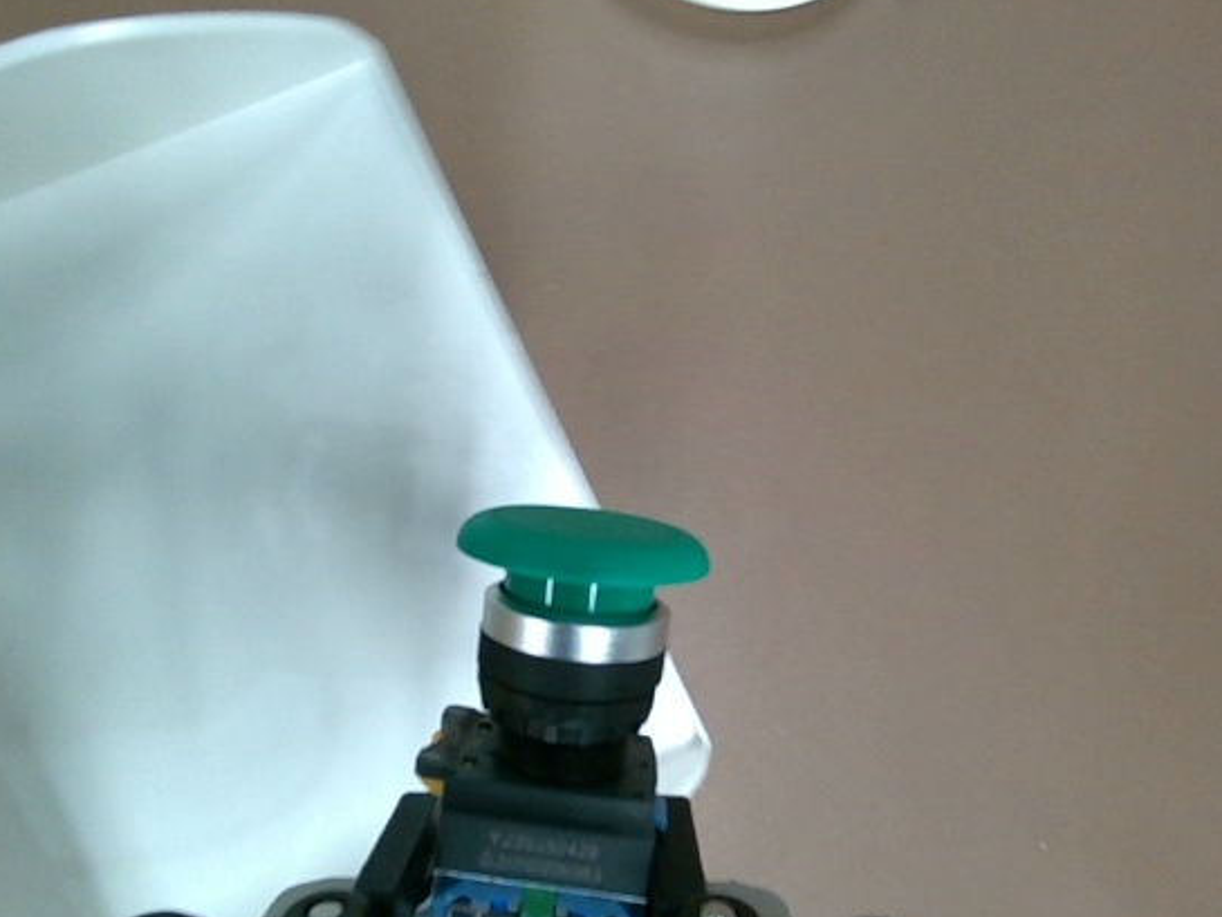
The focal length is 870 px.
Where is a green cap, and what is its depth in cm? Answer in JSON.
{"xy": [579, 563], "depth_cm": 12.2}
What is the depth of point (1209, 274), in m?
0.396
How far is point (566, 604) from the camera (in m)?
0.126
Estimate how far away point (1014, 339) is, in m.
0.384
